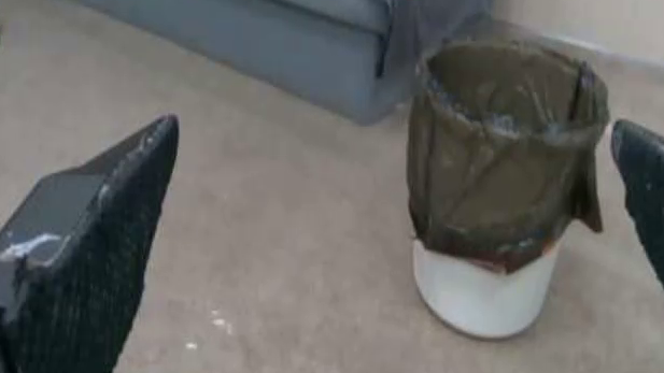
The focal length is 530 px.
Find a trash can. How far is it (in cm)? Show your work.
Location: (498, 185)
Endpoints: (406, 181), (598, 193)
Apparent span = sqrt((598 - 406)^2 + (193 - 181)^2) = 192 px
True span ≈ 23.9 cm
Distance = focal length * true span / apparent span = 530 * 23.9 / 192 = 66.0 cm
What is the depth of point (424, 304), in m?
0.758
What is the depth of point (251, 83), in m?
1.258
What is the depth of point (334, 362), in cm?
67.2
